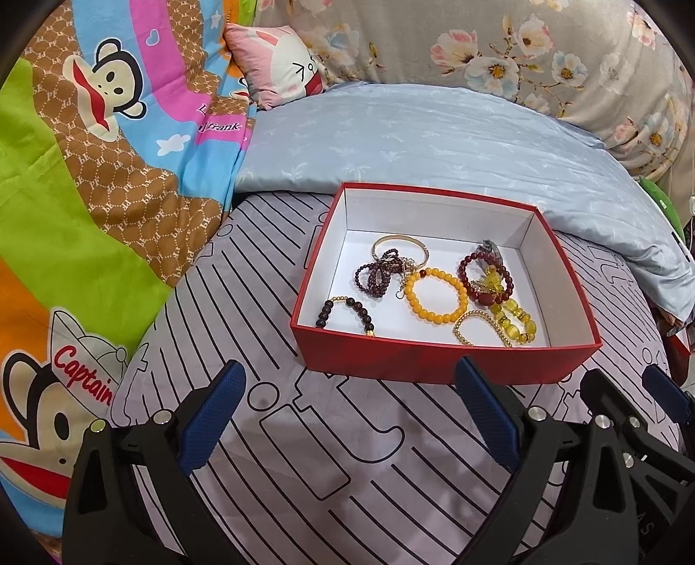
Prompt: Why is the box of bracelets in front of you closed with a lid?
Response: It isn't closed; the box is open and the bracelets inside are visible.

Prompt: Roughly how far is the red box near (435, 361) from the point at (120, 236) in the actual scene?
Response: 37.6 centimetres.

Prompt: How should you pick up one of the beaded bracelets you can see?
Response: Gently, without pulling on the string.

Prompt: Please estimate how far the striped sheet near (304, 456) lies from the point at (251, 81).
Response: 90.1 centimetres.

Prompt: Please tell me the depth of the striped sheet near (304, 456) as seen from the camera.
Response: 15.8 centimetres.

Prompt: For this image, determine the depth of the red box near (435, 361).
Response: 15.7 centimetres.

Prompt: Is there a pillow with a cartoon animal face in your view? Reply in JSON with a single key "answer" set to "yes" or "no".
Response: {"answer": "yes"}

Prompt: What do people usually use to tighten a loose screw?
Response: A screwdriver.

